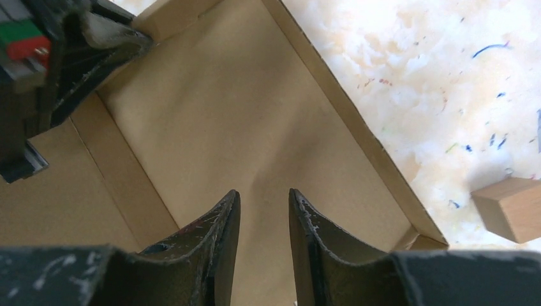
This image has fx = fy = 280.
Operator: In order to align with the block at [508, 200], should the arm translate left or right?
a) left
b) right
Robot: b)
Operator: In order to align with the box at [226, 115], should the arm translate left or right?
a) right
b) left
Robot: b)
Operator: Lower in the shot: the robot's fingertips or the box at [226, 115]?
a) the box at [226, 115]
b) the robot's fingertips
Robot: b)
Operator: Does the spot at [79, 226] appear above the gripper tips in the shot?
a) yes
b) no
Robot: b)
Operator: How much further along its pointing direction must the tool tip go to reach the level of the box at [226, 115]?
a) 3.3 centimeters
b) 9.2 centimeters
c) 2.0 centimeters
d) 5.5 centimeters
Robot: d)
